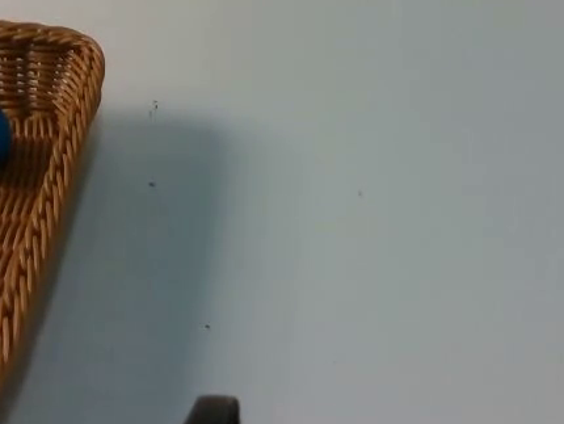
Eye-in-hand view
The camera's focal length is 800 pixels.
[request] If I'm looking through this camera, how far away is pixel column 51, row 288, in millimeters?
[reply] I'd estimate 477 millimetres.
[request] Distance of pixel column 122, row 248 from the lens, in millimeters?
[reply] 500 millimetres from the camera.
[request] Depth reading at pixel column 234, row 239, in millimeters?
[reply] Estimated at 508 millimetres.
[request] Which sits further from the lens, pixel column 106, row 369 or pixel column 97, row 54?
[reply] Pixel column 97, row 54 is further.
